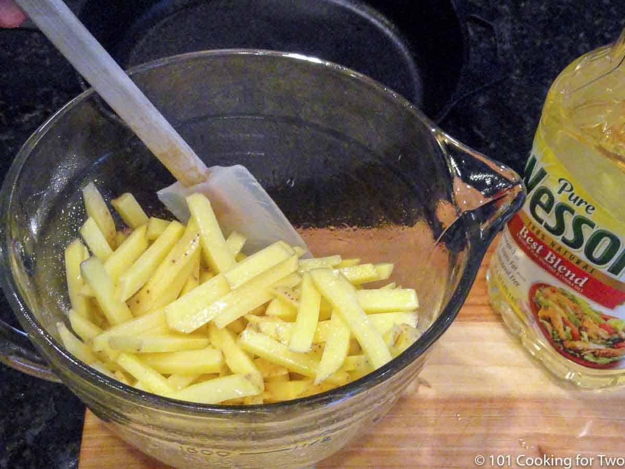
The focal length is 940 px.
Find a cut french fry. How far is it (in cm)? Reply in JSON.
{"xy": [240, 297], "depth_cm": 43.7}
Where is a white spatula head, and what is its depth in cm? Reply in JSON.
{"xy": [237, 207], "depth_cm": 48.5}
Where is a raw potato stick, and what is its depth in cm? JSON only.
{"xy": [352, 313], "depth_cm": 42.9}
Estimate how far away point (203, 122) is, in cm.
51.0
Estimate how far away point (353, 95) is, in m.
0.484
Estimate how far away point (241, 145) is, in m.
0.520
